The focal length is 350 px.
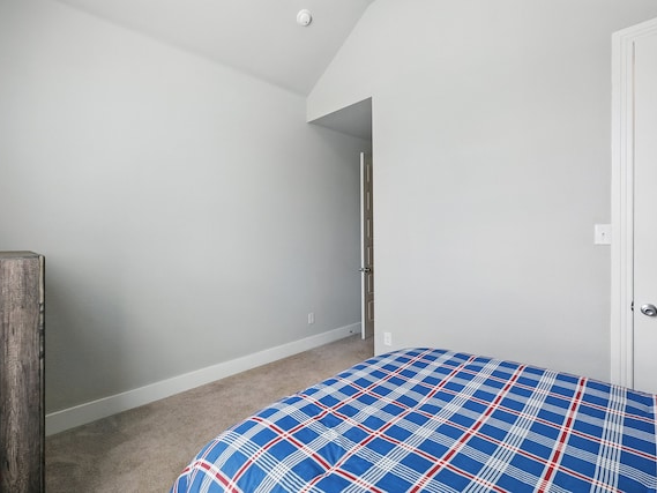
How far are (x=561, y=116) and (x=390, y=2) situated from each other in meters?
1.70

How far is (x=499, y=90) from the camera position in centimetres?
229

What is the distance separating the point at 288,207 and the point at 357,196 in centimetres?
108

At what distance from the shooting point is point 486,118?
236 cm

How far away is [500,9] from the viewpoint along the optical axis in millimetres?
2271

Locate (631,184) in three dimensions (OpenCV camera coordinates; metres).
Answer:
(1.54, -0.32, 1.83)

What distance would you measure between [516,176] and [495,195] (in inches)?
6.6

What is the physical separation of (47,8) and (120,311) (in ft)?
6.45

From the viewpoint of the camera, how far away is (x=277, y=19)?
9.31 ft

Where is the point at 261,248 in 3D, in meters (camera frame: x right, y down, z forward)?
(-0.63, 0.02, 3.35)

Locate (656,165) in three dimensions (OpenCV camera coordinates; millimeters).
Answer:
(1608, -396, 1758)

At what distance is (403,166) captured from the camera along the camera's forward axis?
2.83 meters

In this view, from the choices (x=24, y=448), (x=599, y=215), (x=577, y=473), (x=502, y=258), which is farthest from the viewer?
(x=502, y=258)

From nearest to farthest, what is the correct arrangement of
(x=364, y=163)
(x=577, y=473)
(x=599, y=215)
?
(x=577, y=473) < (x=599, y=215) < (x=364, y=163)

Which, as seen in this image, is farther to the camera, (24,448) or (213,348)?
(213,348)

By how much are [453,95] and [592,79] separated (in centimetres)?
82

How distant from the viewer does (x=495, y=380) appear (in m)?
1.40

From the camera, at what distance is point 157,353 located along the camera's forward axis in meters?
2.70

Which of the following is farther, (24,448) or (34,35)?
(34,35)

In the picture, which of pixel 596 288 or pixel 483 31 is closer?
pixel 596 288

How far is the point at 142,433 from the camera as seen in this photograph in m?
2.22

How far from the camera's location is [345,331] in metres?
4.21

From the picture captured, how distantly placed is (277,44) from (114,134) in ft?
5.02
